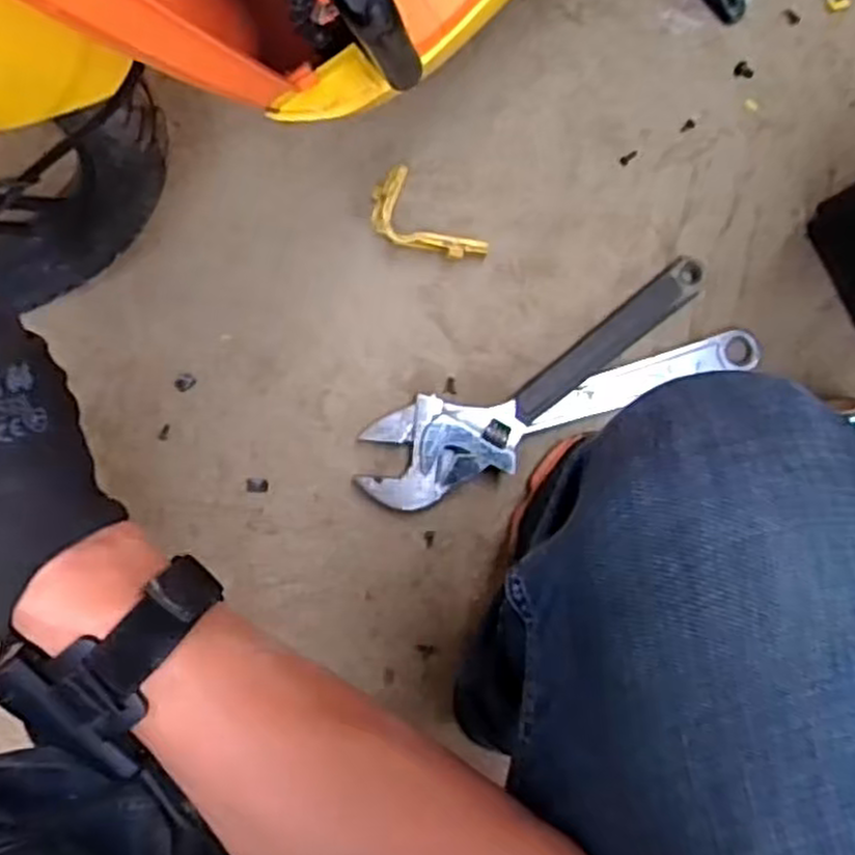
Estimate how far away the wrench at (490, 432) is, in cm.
68.0
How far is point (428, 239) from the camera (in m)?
0.666
